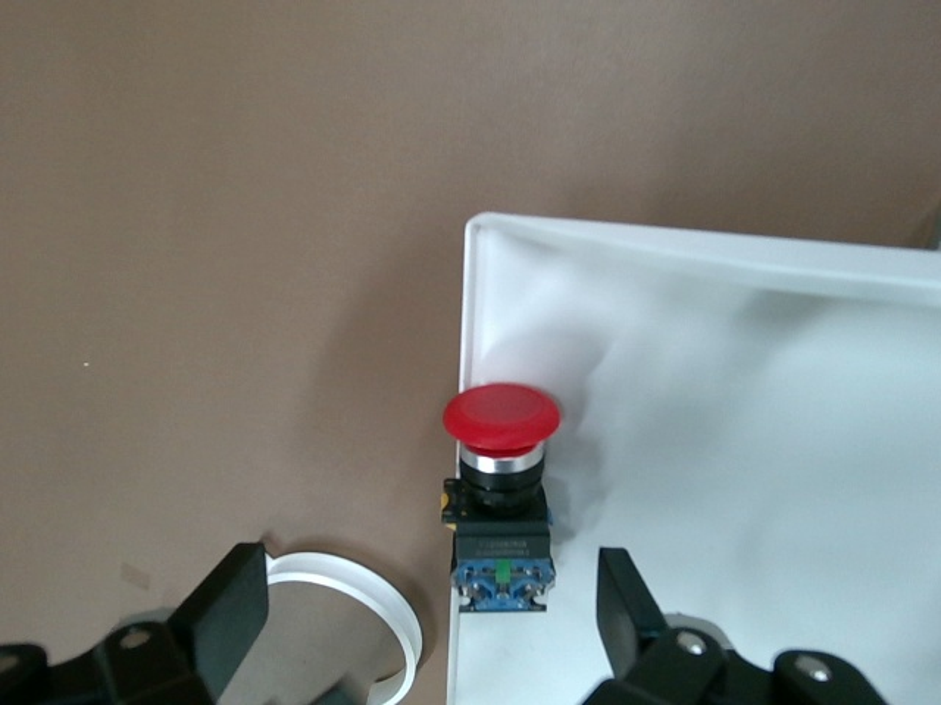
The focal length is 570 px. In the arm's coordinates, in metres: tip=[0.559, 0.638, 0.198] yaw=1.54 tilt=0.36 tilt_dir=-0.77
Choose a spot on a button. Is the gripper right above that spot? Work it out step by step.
Button: at (500, 500)
Going straight down, the gripper lands at: (466, 490)
Error right in the picture ≈ 0.012 m
Error up in the picture ≈ -0.002 m
Picture right, in the arm's axes = (cos(yaw), sin(yaw)) = (cos(1.54), sin(1.54)) = (0.031, 1.000)
Picture up, in the arm's axes = (-sin(yaw), cos(yaw)) = (-1.000, 0.031)
Move = error right × picture right + error up × picture up = 0.012 × (0.031, 1.000) + (-0.002) × (-1.000, 0.031) = (0.002, 0.012) m
New position = tip + move = (0.559, 0.638) + (0.002, 0.012) = (0.561, 0.650) m
Length of the move = √(0.002² + 0.012²) = 0.012 m
Lined up (within 0.02 m)? 0.012 < 0.02, so yes
